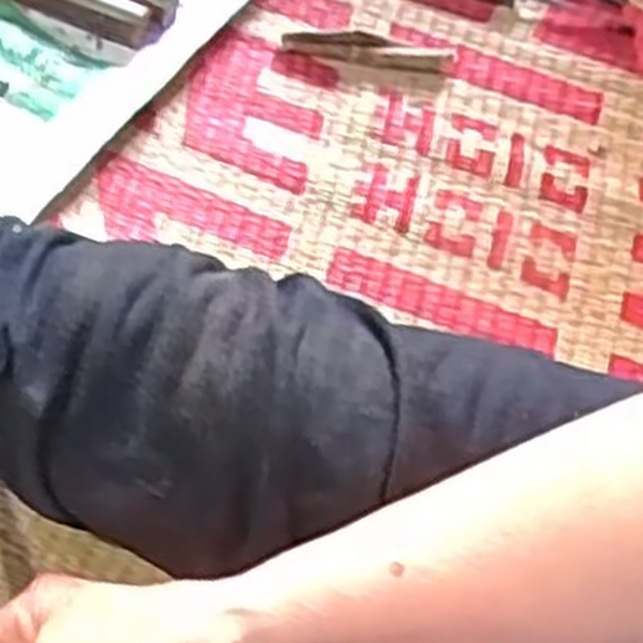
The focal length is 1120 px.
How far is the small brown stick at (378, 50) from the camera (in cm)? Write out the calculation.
Edges: (280, 37), (453, 62)
True span ≈ 9.4 cm
Apparent span = √((453 − 280)² + (62 − 37)²) = 175 px
Depth = focal length × true span / apparent span = 1120 × 9.4 / 175 = 60.2 cm
